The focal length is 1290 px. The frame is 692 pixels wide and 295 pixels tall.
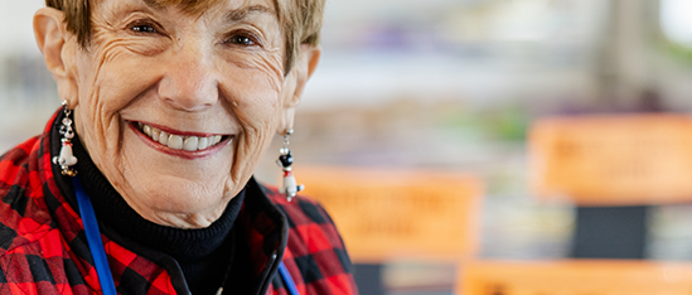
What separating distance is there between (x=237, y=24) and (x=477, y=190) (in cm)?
151

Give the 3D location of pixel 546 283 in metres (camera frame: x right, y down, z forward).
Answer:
(0.29, 0.20, 1.85)

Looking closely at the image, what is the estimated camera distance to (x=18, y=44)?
4.84 m

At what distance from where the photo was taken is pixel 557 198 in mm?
3112

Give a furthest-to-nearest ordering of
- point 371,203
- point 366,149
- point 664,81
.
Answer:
point 664,81, point 366,149, point 371,203

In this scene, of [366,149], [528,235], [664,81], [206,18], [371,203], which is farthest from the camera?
[664,81]

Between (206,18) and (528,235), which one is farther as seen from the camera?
(528,235)

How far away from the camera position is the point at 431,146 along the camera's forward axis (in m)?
4.67

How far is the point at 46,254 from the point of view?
3.29ft

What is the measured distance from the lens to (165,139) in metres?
1.04

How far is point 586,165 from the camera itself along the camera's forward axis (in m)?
3.06

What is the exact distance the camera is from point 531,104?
21.0ft

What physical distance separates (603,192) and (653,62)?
140 inches

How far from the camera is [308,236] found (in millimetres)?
1268

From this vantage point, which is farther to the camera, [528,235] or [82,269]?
[528,235]

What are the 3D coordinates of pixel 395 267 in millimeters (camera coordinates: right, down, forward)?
(120, 294, 3149)

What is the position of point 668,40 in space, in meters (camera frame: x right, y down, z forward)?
(1.61, -0.53, 6.37)

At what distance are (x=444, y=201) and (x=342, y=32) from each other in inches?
174

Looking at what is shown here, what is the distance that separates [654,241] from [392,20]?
3.93m

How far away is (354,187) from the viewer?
2458 mm

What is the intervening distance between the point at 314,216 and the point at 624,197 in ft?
6.14

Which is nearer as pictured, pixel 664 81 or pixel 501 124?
pixel 501 124

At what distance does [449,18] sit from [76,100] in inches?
248
